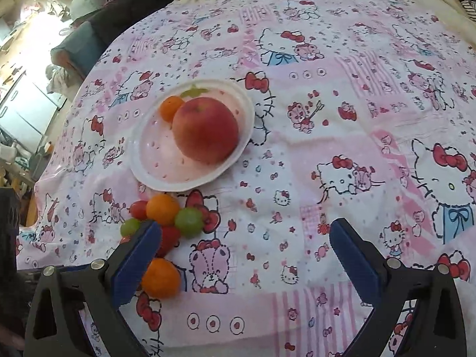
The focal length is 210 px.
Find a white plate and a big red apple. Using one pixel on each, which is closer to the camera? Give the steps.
White plate: at (156, 161), depth ≈ 29.0 cm
Big red apple: at (204, 126), depth ≈ 22.4 cm
Compare the depths: 22.4 < 29.0
Answer: big red apple
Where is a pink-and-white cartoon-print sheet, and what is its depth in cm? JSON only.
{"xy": [376, 129], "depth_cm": 22.0}
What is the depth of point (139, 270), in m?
0.08
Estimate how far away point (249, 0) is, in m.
0.51
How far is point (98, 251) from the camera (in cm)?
21.7
